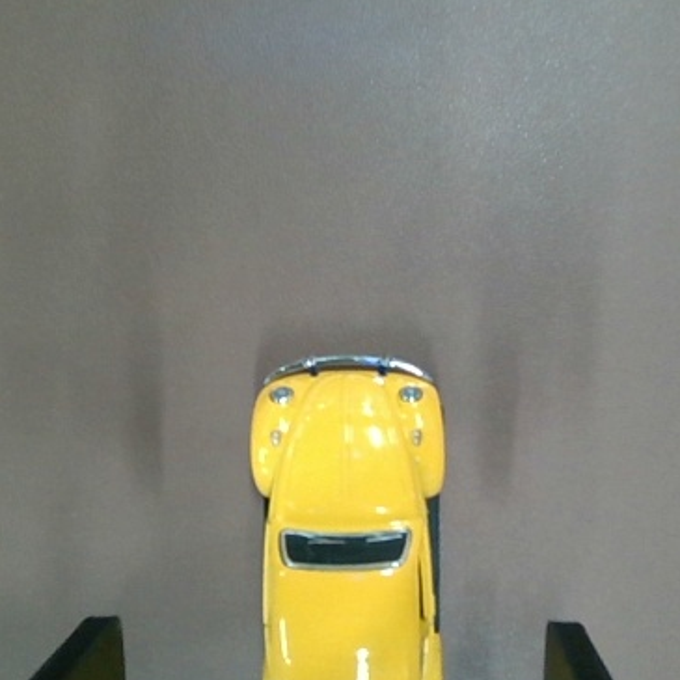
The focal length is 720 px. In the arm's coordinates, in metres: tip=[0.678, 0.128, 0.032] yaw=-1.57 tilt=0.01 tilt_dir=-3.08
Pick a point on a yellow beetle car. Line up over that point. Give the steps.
Yellow beetle car: at (347, 569)
Going straight down, the gripper lands at: (340, 637)
Error right in the picture ≈ 0.002 m
Error up in the picture ≈ 0.017 m
Picture right, in the arm's axes = (cos(yaw), sin(yaw)) = (cos(-1.57), sin(-1.57)) = (0.001, -1.000)
Picture up, in the arm's axes = (-sin(yaw), cos(yaw)) = (1.000, 0.001)
Move = error right * picture right + error up * picture up = 0.002 * (0.001, -1.000) + 0.017 * (1.000, 0.001) = (0.017, -0.002) m
Target = tip + move = (0.678, 0.128) + (0.017, -0.002) = (0.695, 0.126) m
Distance to move = sqrt(0.017^2 + (-0.002)^2) = 0.017 m
Already lined up (within 0.02 m)? 0.017 < 0.02, so yes
